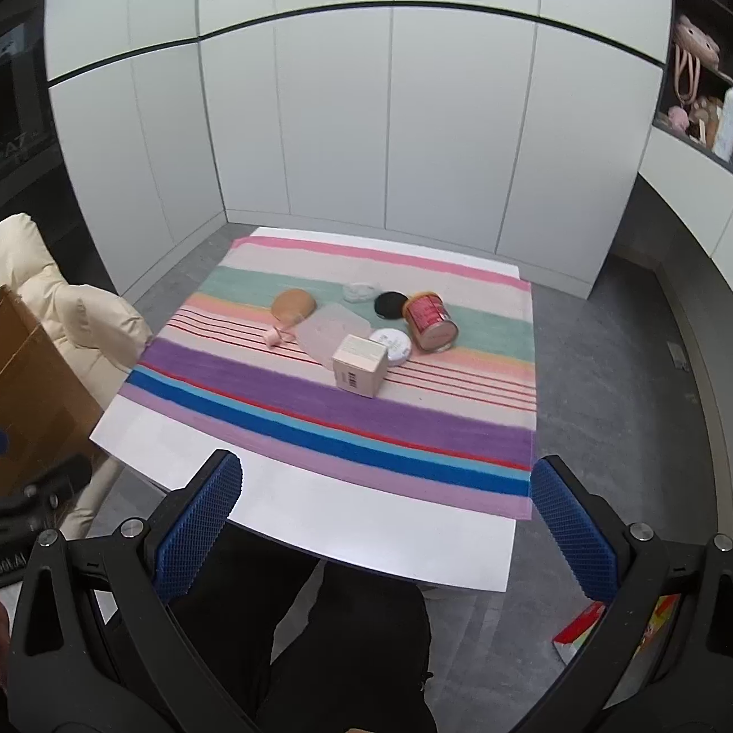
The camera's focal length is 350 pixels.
At full length, the red can measures close to 8.4 centimeters.
Looking through the camera, the red can is about 44.1 centimeters away.
The physical width of the red can comes out to 5.4 centimeters.
The picture puts the small carton located at (358, 362) at a depth of 38.4 centimeters.
